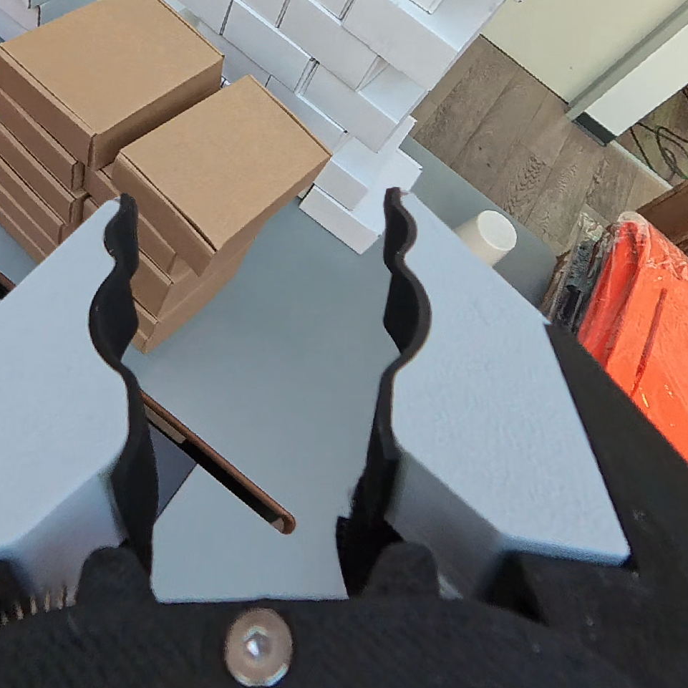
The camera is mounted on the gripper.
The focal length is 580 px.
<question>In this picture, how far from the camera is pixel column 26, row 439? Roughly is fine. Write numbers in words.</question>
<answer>Three inches</answer>
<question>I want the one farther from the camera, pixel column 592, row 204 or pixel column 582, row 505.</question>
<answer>Pixel column 592, row 204</answer>
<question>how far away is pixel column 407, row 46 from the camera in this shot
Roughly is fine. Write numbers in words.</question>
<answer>Nineteen inches</answer>
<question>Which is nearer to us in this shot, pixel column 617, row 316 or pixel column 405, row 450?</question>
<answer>Pixel column 405, row 450</answer>
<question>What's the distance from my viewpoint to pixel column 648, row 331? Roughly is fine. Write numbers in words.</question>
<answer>Twenty-six inches</answer>
